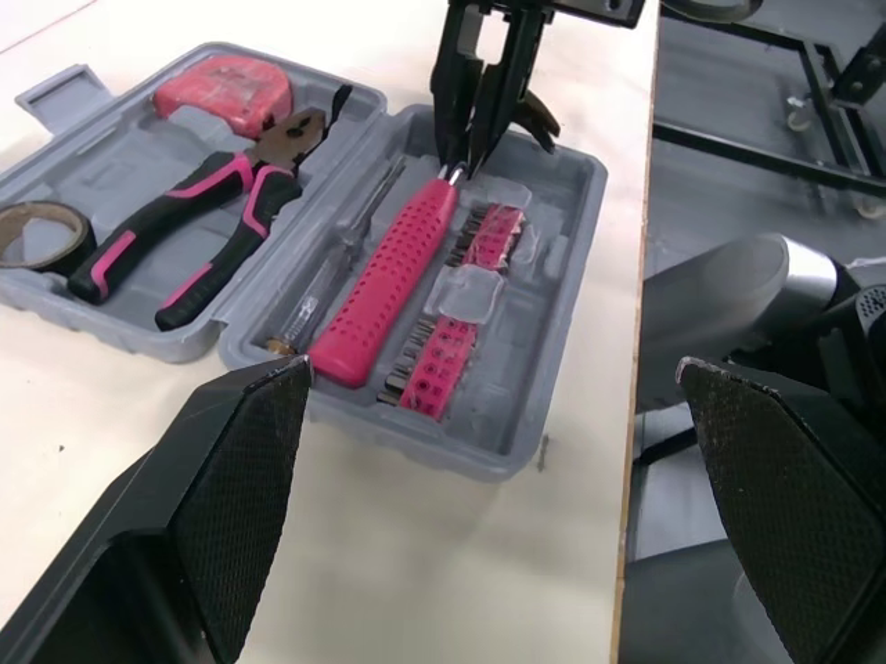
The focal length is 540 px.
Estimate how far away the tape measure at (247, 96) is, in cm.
27.9
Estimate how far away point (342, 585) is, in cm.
16.3
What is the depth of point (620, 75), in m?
0.414
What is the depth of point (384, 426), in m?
0.179
